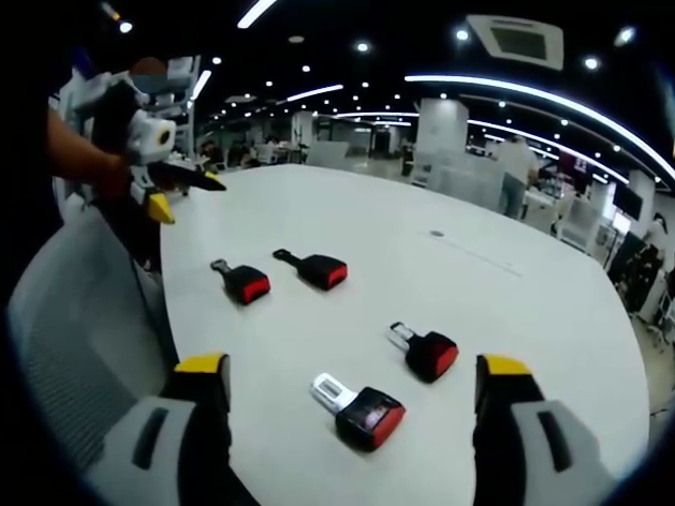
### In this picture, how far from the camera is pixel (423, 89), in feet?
13.1

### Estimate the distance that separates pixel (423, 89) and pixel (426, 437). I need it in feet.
19.2

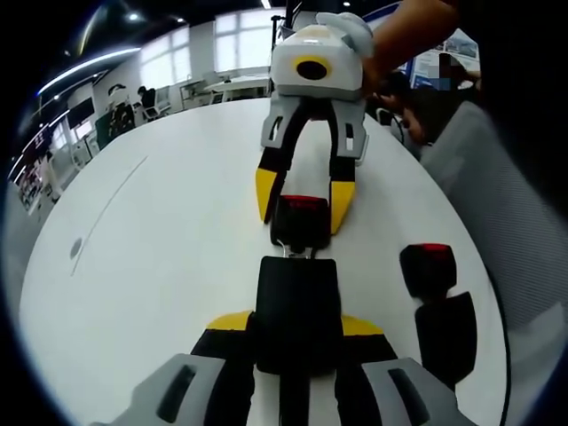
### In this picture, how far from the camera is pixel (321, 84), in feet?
0.4

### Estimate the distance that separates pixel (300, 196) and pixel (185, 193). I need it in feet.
0.5

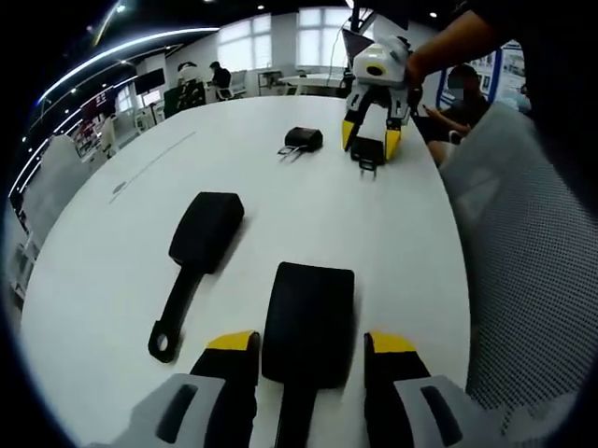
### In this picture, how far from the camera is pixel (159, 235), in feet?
0.6

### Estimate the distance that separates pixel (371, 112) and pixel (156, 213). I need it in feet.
1.9

